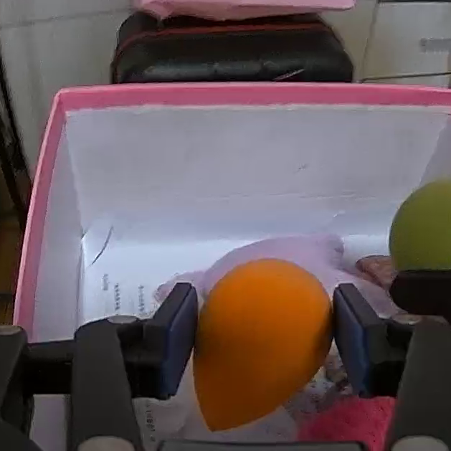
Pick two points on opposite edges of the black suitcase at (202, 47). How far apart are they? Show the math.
Actual size ≈ 34.0 cm
Endpoints: (115, 47), (343, 47)
Size in pixels = 343 - 115 = 228 px
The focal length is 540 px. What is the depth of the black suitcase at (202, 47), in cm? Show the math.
Depth = focal length × actual size / size in pixels = 540 × 34.0 / 228 = 80.5 cm
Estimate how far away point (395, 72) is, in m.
1.12
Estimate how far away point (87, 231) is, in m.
0.28
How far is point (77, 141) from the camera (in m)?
0.24
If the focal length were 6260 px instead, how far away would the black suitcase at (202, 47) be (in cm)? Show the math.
Depth = focal length × actual size / size in pixels = 6260 × 34.0 / 228 = 933.5 cm
